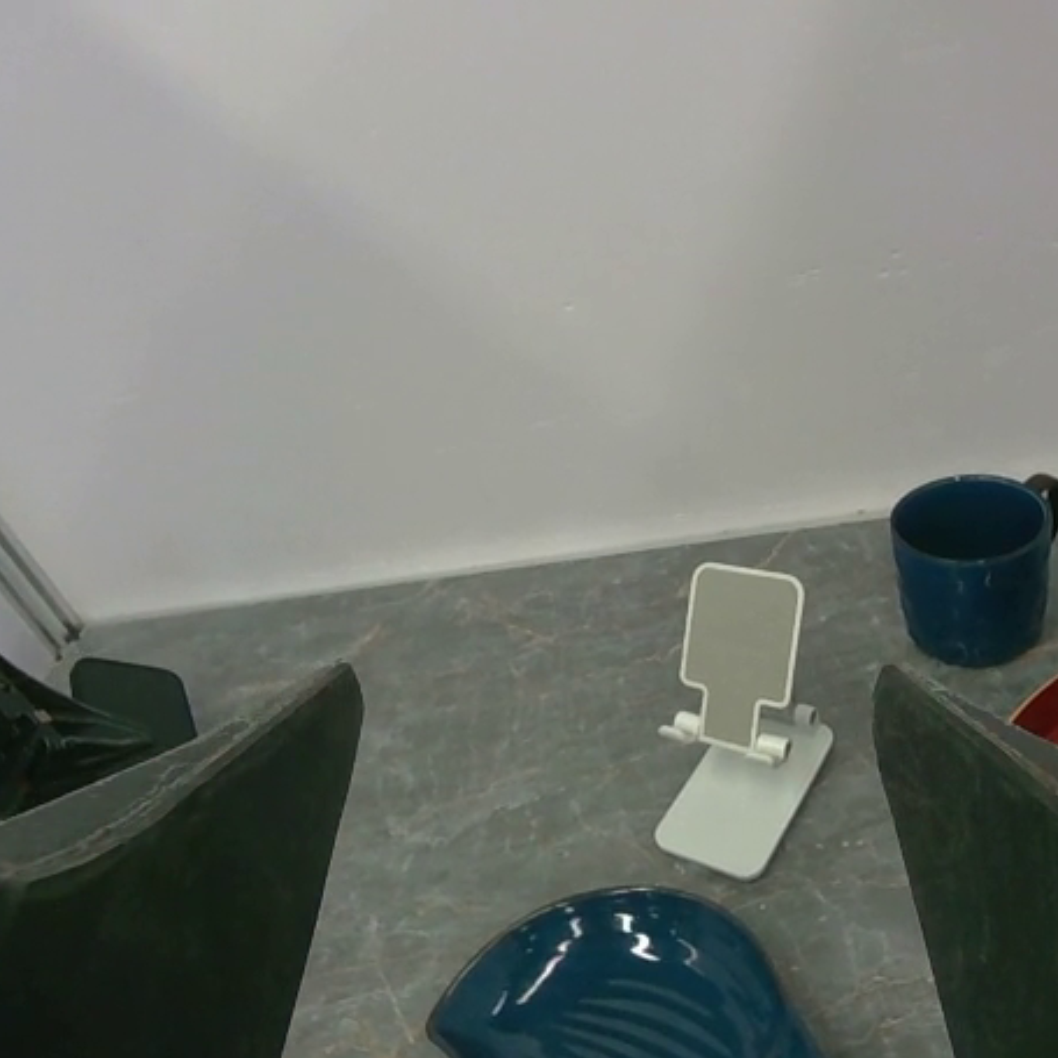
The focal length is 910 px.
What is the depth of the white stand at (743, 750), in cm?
47.8
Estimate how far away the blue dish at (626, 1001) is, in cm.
42.3
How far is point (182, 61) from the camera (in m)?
0.60
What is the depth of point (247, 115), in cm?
61.3
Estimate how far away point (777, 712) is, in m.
0.50
